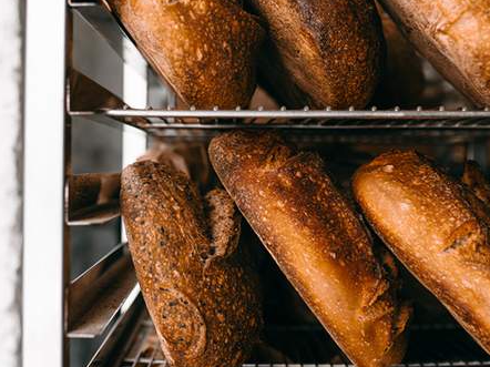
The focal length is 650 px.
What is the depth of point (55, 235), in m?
0.54
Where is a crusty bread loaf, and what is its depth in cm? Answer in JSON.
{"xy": [316, 244], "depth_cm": 58.5}
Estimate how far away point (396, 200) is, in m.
0.60
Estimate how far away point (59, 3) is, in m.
0.54
